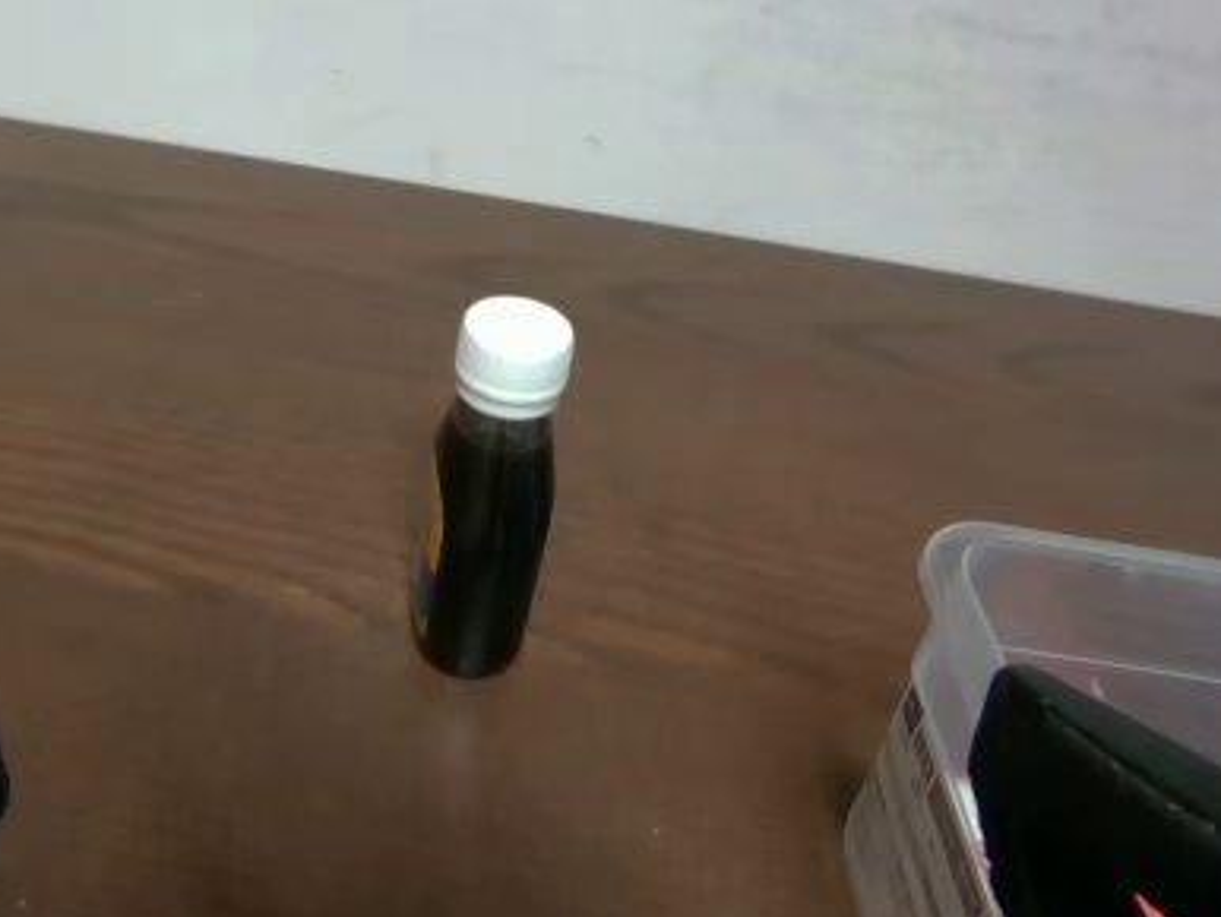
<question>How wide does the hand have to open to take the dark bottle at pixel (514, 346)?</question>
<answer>Best guess: 1.3 in.</answer>
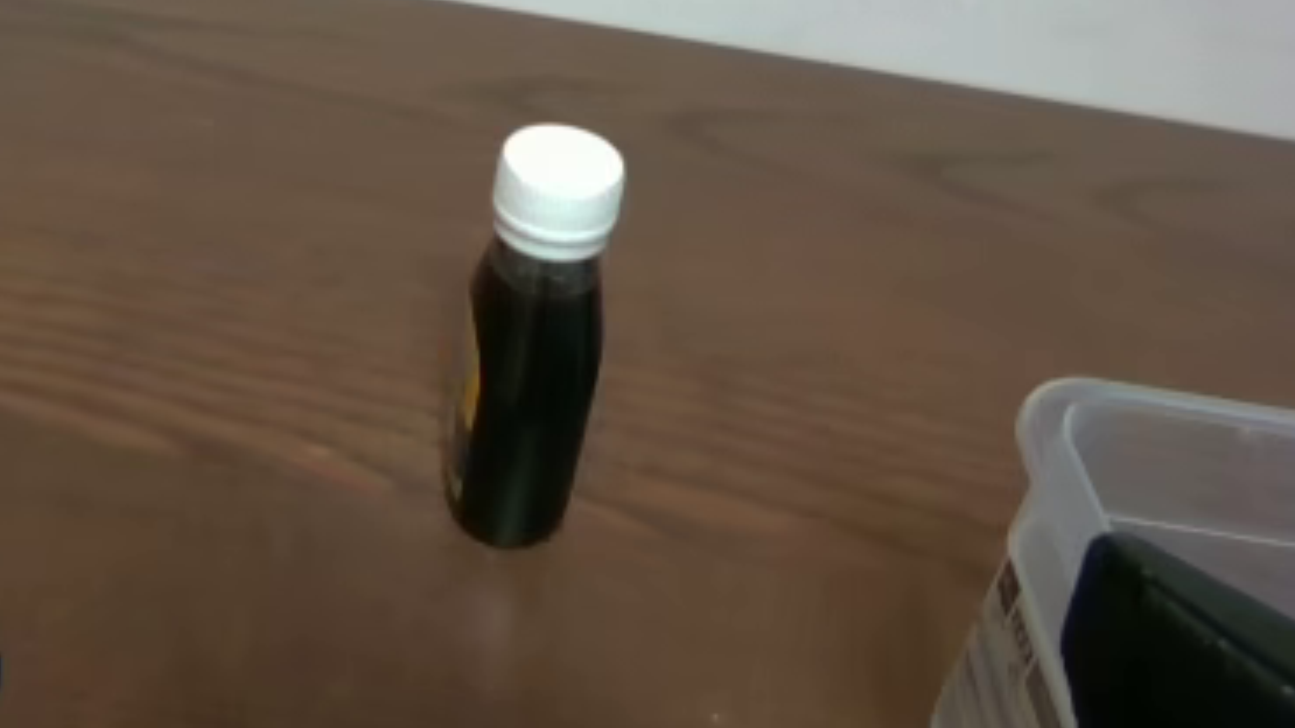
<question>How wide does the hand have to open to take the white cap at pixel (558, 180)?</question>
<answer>Best guess: 1.1 in.</answer>
